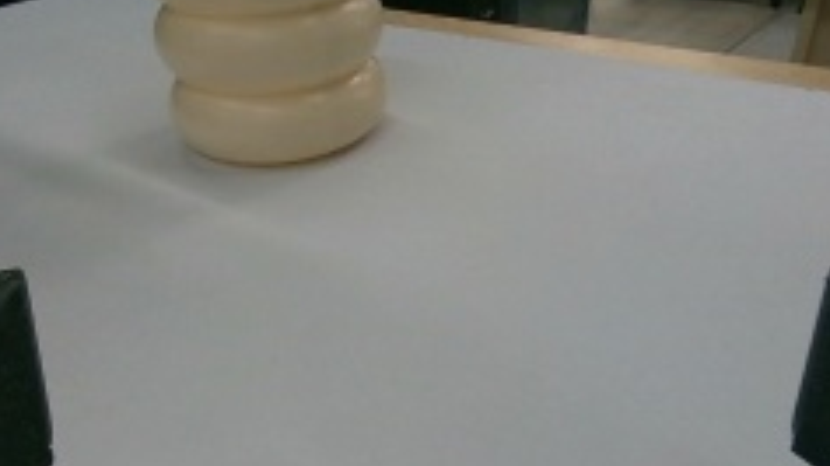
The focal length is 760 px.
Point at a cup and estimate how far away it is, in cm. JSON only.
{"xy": [264, 33], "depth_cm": 30.5}
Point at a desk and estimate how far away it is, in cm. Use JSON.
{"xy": [537, 380], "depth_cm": 21.2}
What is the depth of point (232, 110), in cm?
32.5
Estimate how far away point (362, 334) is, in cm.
23.5
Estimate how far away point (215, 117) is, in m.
0.329
